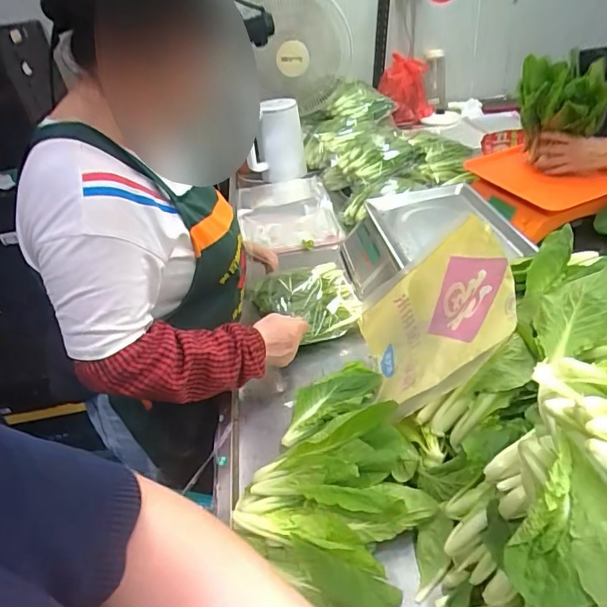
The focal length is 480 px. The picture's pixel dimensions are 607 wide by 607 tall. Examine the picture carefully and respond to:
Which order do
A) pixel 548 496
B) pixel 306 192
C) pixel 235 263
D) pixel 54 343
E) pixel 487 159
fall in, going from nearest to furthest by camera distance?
pixel 548 496, pixel 235 263, pixel 487 159, pixel 306 192, pixel 54 343

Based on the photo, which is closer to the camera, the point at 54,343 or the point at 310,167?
the point at 310,167

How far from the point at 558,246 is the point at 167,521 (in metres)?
0.652

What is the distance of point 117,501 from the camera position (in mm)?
309

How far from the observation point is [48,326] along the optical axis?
1.661 m

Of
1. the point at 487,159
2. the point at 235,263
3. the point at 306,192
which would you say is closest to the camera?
the point at 235,263

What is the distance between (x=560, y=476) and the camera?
368mm

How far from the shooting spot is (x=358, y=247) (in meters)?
1.052

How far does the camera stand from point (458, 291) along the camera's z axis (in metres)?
0.685

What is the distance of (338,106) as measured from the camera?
59.17 inches

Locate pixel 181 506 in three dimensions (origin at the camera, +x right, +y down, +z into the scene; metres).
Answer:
(-0.086, 0.143, 0.337)

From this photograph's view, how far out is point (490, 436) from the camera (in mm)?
574

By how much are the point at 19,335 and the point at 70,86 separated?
49.61 inches

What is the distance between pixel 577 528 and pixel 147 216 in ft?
1.885

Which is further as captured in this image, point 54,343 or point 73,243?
point 54,343

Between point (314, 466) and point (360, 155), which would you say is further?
point (360, 155)

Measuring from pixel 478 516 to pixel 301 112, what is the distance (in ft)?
4.328

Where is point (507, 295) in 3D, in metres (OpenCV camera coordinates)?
(0.247, -0.010, 0.581)

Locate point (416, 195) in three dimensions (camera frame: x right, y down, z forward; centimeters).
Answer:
(25.4, -24.3, 107.9)

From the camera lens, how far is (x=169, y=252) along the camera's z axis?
2.231ft

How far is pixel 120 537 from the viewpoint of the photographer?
304mm

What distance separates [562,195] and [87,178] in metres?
0.927

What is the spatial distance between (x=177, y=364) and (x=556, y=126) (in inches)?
34.49
